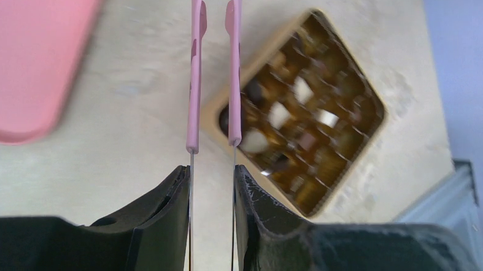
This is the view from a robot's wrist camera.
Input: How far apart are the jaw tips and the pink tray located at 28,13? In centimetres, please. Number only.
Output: 22.8
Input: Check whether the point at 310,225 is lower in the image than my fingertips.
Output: yes
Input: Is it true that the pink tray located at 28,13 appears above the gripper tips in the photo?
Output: yes
